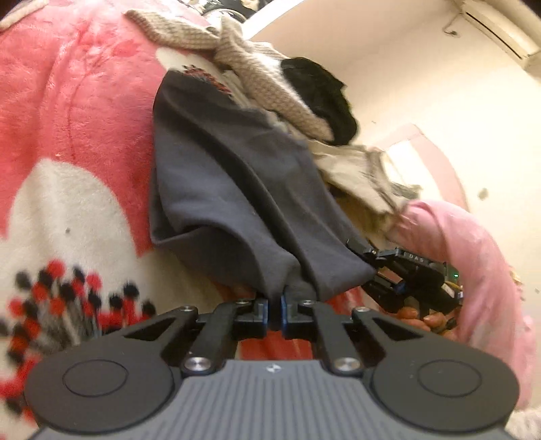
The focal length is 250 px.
Prompt: How far apart are the beige knit sweater located at (264, 81) and pixel (159, 36) in real space, point to point?
A. 382 millimeters
B. 233 millimeters
Response: B

Prompt: depth of pixel (150, 255)
A. 280 millimeters
B. 162 millimeters
Response: B

Prompt: Is the folded dark grey garment located at (237, 183) in front of the beige knit sweater located at (264, 81), as seen from the camera?
A. Yes
B. No
Response: A

Prompt: Estimate the true distance between the folded dark grey garment located at (237, 183) and the pink cloth located at (473, 257).
A. 564 millimeters
B. 845 millimeters
C. 1265 millimeters
Response: A

Prompt: Depth-wise, which is further back, pixel (454, 64) or pixel (468, 233)?
A. pixel (468, 233)
B. pixel (454, 64)
Response: B

Prompt: what depth is the pink cloth located at (473, 257) at
A. 921 millimeters
B. 446 millimeters
C. 641 millimeters
Response: B

Prompt: Pixel (98, 63) and pixel (424, 425): which is further from the camera?
A. pixel (98, 63)
B. pixel (424, 425)
Response: A

Prompt: i need the depth for pixel (159, 36)
A. 179 millimeters
B. 109 millimeters
C. 294 millimeters
D. 485 millimeters
Response: C

